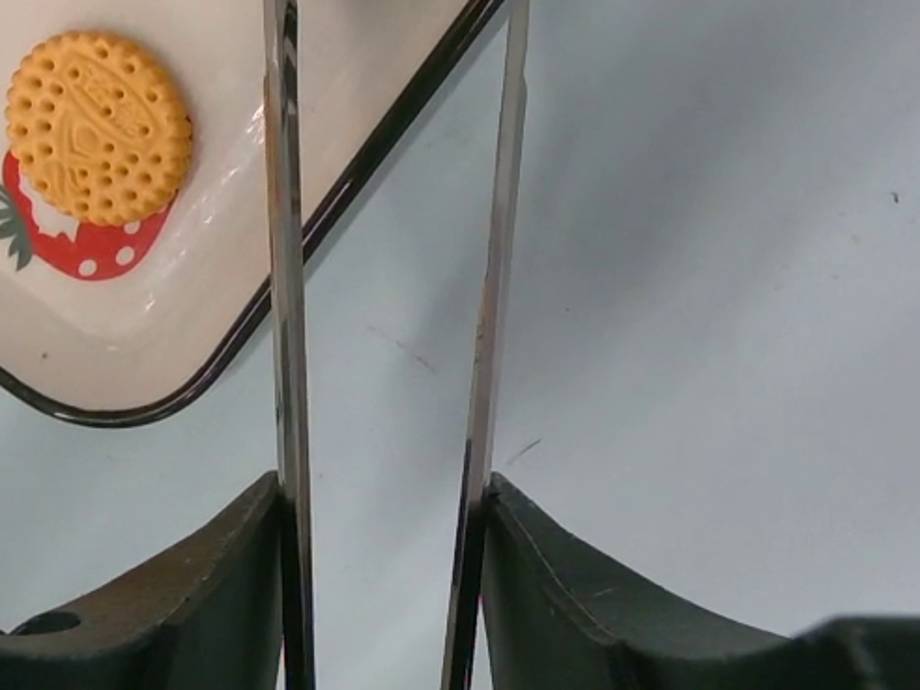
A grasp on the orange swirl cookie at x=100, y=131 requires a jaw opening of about 0.047 meters.
